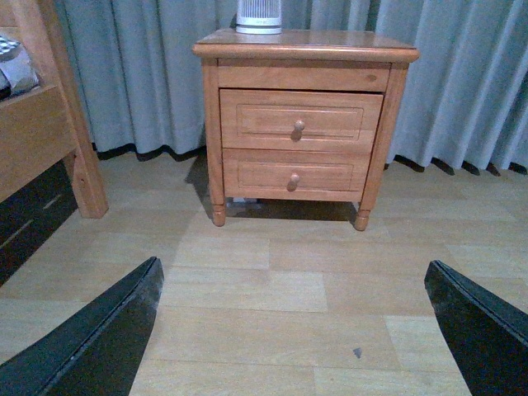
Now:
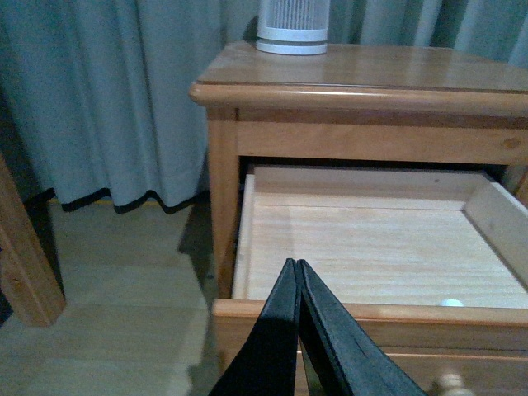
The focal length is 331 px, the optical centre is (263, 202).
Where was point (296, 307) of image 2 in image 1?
on the gripper
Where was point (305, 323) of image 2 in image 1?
on the gripper
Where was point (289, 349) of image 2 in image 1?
on the gripper
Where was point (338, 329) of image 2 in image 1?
on the gripper
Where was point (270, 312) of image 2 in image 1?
on the gripper
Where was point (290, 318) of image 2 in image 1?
on the gripper
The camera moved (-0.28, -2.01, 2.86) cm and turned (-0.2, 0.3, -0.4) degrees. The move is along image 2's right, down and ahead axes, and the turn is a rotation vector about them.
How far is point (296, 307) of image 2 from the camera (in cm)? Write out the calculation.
Match in image 1: it moves with the camera, so can't triangulate
Estimated depth ≈ 7.8 cm
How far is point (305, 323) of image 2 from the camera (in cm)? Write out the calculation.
Match in image 1: it moves with the camera, so can't triangulate
Estimated depth ≈ 8.2 cm
